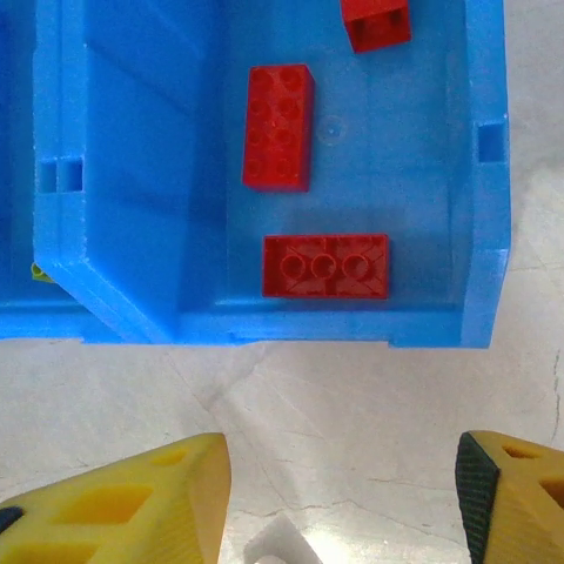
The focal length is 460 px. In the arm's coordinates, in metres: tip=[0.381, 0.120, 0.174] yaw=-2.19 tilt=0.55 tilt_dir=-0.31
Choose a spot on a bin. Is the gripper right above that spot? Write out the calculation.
Bin: pixel (483, 176)
Where the gripper would land: (397, 366)
Error right in the picture: about 0.034 m
Error up in the picture: about 0.068 m
Picture right, in the arm's axes = (cos(yaw), sin(yaw)) = (cos(-2.19), sin(-2.19)) = (-0.580, -0.814)
Picture up, in the arm's axes = (-sin(yaw), cos(yaw)) = (0.814, -0.580)
Move = error right * picture right + error up * picture up = 0.034 * (-0.580, -0.814) + 0.068 * (0.814, -0.580) = (0.036, -0.067) m
New position = tip + move = (0.381, 0.120) + (0.036, -0.067) = (0.417, 0.053) m
Distance to move = sqrt(0.036^2 + (-0.067)^2) = 0.076 m
Lined up (within 0.02 m)? 0.076 >= 0.02, so no
